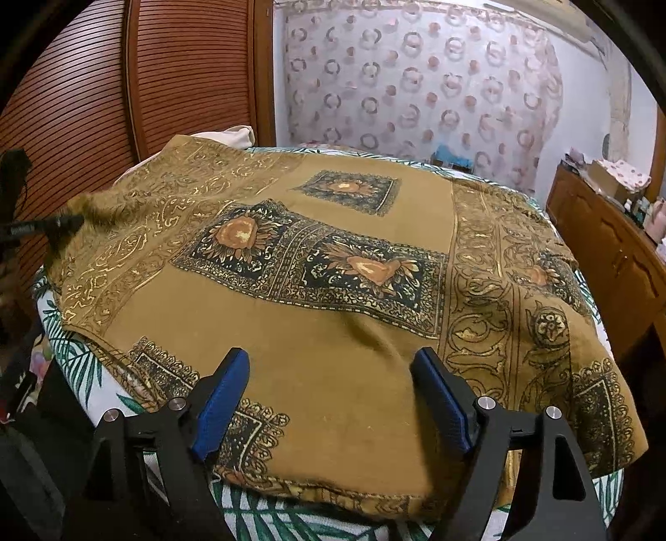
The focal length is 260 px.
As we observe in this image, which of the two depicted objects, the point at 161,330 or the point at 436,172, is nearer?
the point at 161,330

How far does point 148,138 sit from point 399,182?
37.98 inches

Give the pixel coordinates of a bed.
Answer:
(266, 519)

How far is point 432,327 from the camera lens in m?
0.123

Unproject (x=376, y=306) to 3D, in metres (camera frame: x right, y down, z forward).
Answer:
(0.024, 0.011, 0.132)

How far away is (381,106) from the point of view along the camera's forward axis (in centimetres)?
169.3

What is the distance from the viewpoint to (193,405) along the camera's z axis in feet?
0.232

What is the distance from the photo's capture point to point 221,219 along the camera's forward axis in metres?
0.211

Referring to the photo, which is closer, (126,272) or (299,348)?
(299,348)

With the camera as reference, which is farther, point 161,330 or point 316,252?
point 316,252

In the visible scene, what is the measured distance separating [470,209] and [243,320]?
0.790 feet

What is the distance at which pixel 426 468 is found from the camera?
73mm

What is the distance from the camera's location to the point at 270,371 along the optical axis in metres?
0.111

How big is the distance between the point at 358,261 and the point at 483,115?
6.881ft

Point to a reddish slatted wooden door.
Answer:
(104, 103)

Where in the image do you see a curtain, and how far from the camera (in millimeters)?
[416,92], 1512 millimeters

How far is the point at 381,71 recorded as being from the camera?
4.902ft

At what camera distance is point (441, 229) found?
20.7 centimetres

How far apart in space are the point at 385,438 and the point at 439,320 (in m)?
0.066

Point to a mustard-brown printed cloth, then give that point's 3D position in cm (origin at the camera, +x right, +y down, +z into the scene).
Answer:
(333, 333), at (0.2, 2.3, 12.5)

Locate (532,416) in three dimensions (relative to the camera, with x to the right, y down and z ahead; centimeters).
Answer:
(7.0, 4.5, 6.1)
